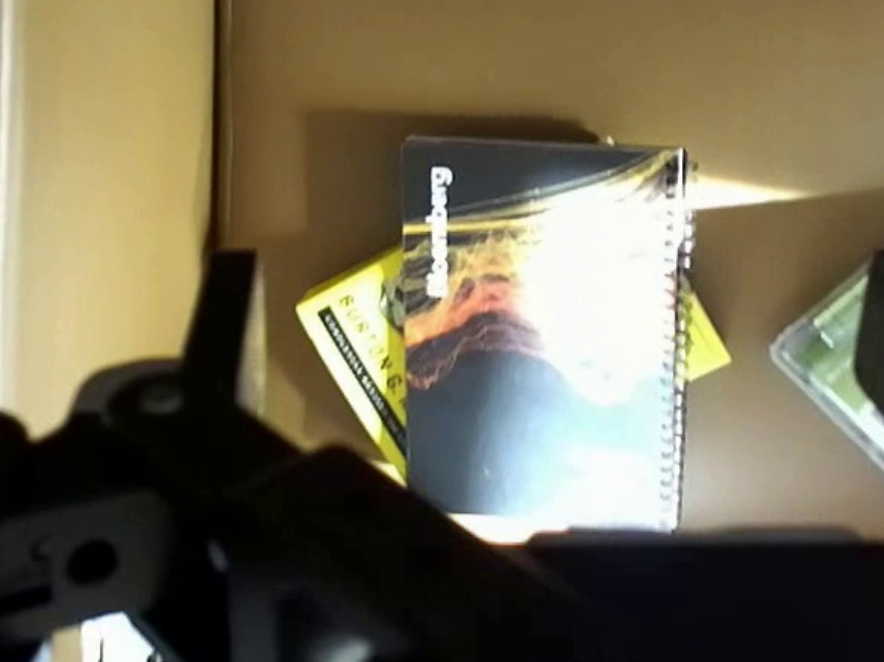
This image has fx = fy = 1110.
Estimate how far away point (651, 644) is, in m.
0.076
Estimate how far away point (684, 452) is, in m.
0.656
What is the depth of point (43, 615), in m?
0.113
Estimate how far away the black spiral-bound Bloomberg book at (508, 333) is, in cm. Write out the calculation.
Real size ≈ 15.4 cm
Endpoints: (404, 332), (685, 335)
Apparent size = √((685 - 404)² + (335 - 332)²) = 281 px
Distance from the camera = focal length × real size / apparent size = 1110 × 15.4 / 281 = 60.8 cm
